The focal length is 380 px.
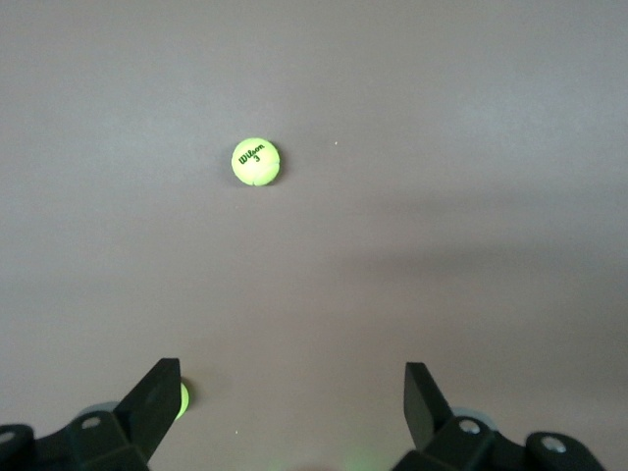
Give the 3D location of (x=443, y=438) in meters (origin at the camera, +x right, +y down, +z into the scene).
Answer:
(0.034, 0.053, 0.101)

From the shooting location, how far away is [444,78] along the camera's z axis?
1.870ft

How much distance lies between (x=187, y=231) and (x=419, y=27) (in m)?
0.47

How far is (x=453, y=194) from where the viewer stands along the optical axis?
0.60 meters

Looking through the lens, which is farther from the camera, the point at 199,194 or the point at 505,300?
the point at 505,300

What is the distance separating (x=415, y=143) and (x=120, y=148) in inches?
17.93

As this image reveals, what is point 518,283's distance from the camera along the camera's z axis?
2.066 ft

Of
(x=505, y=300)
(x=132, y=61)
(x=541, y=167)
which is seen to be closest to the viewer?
(x=132, y=61)

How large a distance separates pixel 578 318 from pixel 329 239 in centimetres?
44.7

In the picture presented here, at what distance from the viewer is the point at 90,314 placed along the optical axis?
2.068 feet

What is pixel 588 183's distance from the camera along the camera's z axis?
0.60 meters

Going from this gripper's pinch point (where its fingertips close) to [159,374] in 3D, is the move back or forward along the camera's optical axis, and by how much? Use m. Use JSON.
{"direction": "back", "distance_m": 0.024}

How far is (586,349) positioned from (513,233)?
25.3 cm

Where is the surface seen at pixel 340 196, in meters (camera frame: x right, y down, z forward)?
(0.038, -0.068, 0.600)

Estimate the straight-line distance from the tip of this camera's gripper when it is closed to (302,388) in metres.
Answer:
0.53

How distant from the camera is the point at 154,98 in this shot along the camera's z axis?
22.42 inches

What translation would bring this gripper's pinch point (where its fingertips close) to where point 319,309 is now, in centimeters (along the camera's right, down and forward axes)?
(1.4, 5.4, 46.9)

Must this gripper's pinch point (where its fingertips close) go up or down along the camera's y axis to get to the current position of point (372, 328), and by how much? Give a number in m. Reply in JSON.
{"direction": "down", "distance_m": 0.087}

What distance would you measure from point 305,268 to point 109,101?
393mm

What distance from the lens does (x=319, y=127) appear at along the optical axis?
1.904 ft

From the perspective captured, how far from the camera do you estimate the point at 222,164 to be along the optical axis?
58.8 cm

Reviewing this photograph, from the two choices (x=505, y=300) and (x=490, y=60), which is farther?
(x=505, y=300)

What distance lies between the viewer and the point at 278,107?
0.57 m

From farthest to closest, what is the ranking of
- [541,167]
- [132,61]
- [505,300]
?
[505,300] > [541,167] > [132,61]

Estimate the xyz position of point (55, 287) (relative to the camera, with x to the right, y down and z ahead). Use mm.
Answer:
(-431, 78, 620)

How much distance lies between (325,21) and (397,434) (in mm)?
693

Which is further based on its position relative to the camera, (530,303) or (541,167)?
(530,303)
